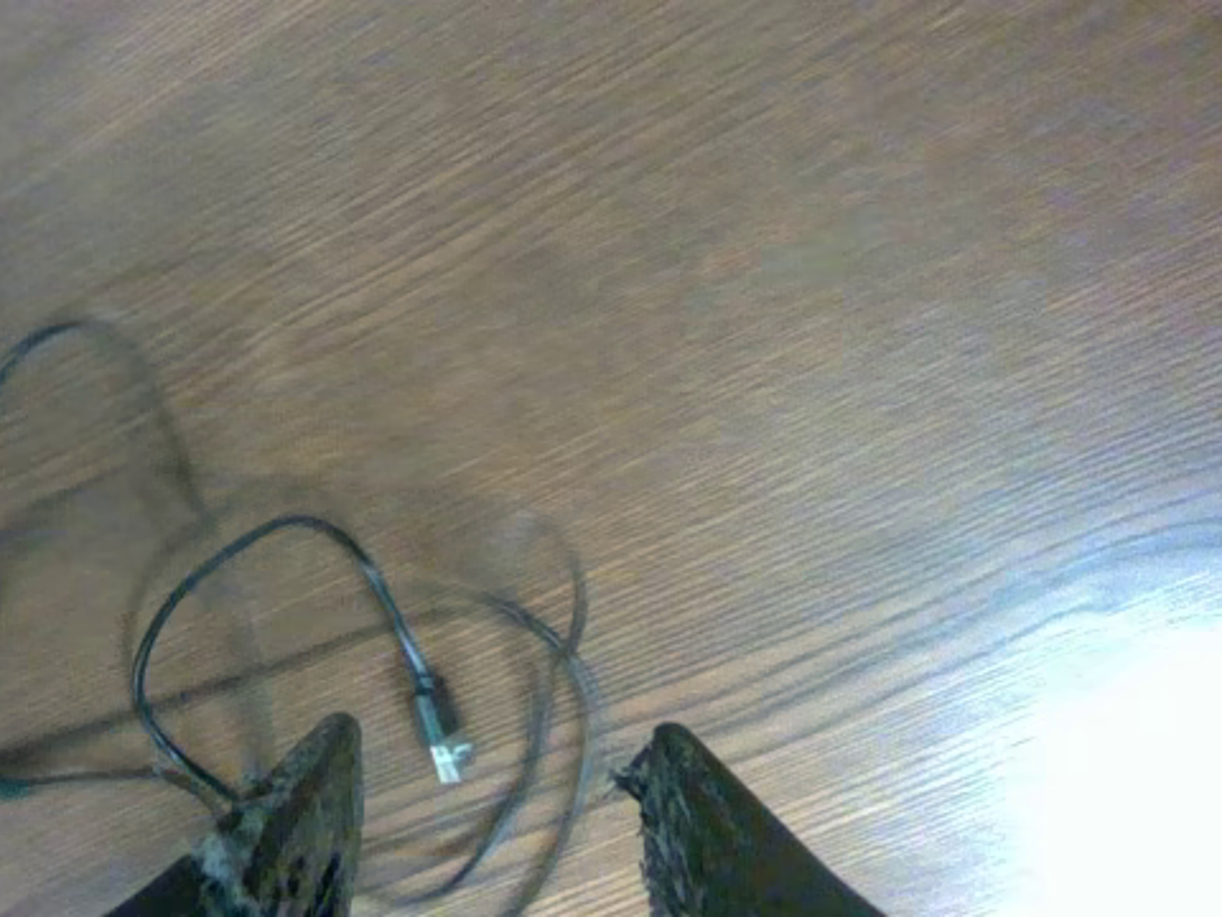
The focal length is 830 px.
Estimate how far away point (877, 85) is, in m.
0.242
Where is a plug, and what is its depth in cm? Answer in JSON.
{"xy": [434, 704], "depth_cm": 26.0}
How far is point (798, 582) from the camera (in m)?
0.243
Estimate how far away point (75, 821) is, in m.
0.280
